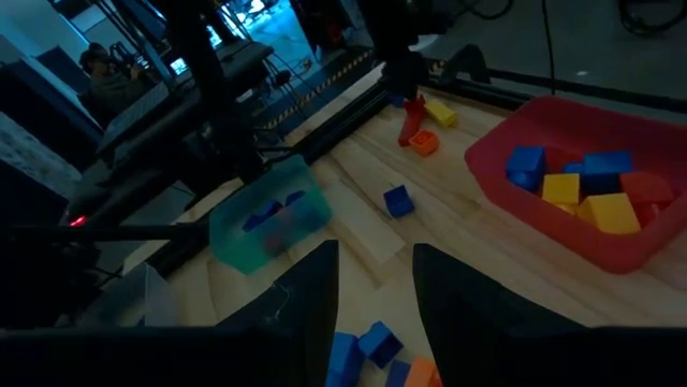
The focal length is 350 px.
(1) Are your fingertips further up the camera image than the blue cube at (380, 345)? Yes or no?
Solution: Yes.
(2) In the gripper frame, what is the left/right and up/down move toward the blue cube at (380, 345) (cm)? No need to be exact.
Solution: You'd move 2 cm right and 19 cm down.
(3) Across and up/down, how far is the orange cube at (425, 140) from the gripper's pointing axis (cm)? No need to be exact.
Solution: Go 11 cm right and 5 cm down.
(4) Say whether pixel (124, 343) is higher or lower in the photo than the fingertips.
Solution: In the photo, pixel (124, 343) appears lower than the fingertips.
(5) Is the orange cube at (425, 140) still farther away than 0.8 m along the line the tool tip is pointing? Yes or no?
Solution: no
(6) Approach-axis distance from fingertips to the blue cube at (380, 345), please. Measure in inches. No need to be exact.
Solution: The blue cube at (380, 345) is 6 in ahead.
